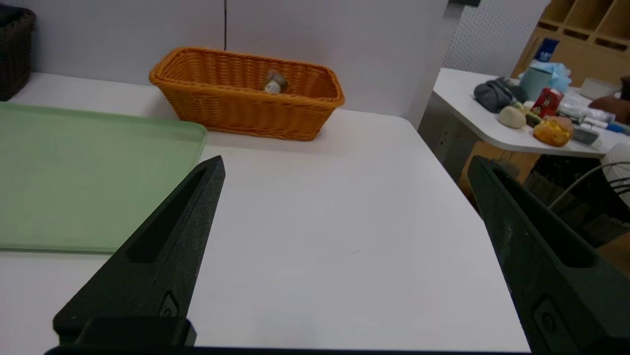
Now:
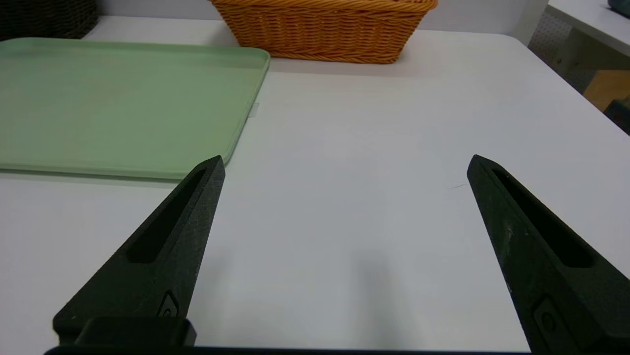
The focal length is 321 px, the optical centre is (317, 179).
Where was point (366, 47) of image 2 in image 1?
[290, 128]
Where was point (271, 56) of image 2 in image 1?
[208, 130]
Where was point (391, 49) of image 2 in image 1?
[310, 131]
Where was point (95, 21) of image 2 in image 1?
[27, 79]
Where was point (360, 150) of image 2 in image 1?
[281, 222]
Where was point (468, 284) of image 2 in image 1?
[355, 331]
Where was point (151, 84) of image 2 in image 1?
[93, 155]
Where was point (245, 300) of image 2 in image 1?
out of view
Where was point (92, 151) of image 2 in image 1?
[35, 225]
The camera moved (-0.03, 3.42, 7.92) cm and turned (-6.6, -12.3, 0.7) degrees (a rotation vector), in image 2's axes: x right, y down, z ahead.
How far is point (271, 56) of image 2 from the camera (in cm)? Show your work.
Match in image 1: (208, 130)
Lens distortion: small
With the camera's turn undone = (208, 130) rotated by (6.6, 12.3, -0.7) degrees = (278, 95)
Disparity in y = 95 - 56 = 39 px
Pixels from centre = 95 - 179 = -84 px
Depth = (focal length * move down - pixels from centre * move ahead) / disparity = (321 * 3.42 - (-84) * 7.92) / 39 = (1097.82 - (-665.28)) / 39 = 1763.1 / 39 = 45.2 cm
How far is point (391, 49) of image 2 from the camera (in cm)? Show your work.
Match in image 1: (310, 131)
Lens distortion: small
With the camera's turn undone = (310, 131) rotated by (6.6, 12.3, -0.7) degrees = (380, 91)
Disparity in y = 91 - 49 = 42 px
Pixels from centre = 91 - 179 = -88 px
Depth = (focal length * move down - pixels from centre * move ahead) / disparity = (321 * 3.42 - (-88) * 7.92) / 42 = (1097.82 - (-696.96)) / 42 = 1794.78 / 42 = 42.7 cm
